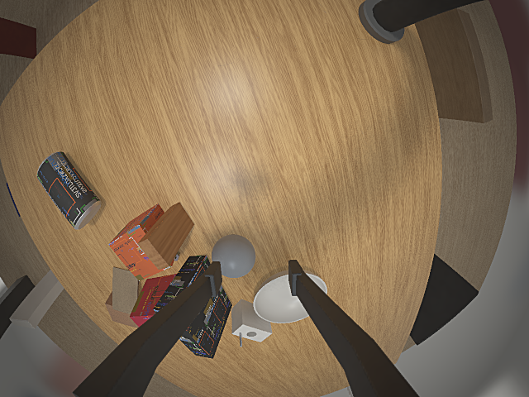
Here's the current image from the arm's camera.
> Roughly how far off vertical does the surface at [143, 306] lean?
About 0°
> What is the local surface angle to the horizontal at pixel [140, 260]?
About 0°
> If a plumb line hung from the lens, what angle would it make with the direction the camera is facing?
About 21°
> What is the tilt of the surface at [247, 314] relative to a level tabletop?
About 90°
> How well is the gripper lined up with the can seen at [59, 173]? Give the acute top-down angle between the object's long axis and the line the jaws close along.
About 53°
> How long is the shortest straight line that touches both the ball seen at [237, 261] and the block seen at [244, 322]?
About 98 millimetres
